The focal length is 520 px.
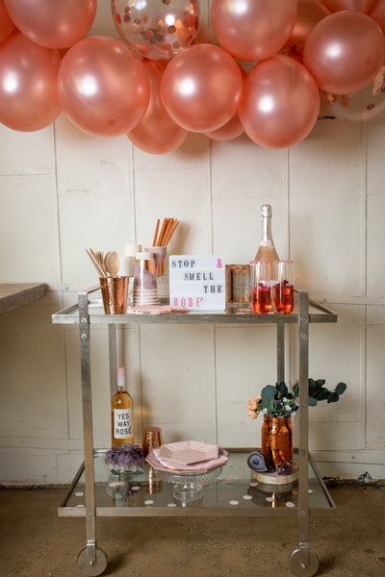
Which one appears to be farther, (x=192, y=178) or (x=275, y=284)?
(x=192, y=178)

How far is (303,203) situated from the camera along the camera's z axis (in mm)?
1877

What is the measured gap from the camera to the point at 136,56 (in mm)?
1484

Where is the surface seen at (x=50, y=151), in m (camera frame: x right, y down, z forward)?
(-0.52, -0.50, 1.90)

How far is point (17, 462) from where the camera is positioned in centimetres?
200

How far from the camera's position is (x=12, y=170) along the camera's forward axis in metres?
1.92

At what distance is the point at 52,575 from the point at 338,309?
1267 millimetres

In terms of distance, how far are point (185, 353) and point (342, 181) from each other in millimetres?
850

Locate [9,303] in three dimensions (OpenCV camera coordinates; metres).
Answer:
(-0.55, 0.05, 1.57)

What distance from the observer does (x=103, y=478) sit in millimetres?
1656

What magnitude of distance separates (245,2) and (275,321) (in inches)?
33.3

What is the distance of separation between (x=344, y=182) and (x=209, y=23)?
74cm

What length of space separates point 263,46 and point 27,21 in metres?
0.64

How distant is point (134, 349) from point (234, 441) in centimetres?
51

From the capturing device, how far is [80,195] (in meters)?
1.91

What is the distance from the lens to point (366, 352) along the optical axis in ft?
6.31

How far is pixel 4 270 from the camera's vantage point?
1.95 m

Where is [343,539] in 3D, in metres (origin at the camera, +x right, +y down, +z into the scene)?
(0.47, 0.78, 1.61)

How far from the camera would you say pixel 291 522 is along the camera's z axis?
1719mm

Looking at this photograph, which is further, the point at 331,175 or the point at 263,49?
the point at 331,175

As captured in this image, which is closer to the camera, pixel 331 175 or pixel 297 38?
pixel 297 38
